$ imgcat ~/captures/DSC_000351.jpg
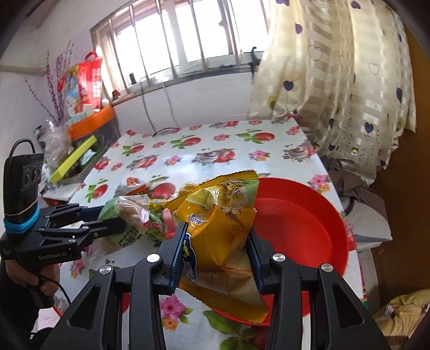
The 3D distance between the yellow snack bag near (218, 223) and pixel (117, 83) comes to 40 in.
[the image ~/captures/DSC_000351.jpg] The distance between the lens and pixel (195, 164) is 17 in.
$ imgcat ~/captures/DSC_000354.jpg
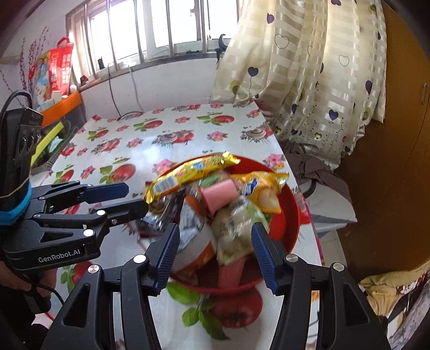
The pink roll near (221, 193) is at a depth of 8 in.
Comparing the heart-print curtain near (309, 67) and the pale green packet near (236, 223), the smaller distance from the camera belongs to the pale green packet.
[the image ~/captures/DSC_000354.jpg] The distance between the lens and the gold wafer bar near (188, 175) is 8 in.
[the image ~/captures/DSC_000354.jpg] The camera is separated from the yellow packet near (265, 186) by 8 in.
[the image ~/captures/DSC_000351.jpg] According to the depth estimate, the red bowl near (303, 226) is 9 in from the camera.
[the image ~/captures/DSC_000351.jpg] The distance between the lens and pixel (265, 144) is 18 in.
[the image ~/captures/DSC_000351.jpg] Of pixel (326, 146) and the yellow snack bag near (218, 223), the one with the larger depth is pixel (326, 146).
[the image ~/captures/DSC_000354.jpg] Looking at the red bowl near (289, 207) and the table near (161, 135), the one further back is the table.
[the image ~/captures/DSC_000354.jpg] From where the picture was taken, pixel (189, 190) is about 8 in away.
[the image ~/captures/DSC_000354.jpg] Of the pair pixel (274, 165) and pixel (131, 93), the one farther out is pixel (131, 93).
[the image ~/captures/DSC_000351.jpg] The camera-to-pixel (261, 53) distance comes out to 21 in.
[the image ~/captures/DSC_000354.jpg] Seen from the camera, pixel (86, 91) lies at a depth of 22 in.
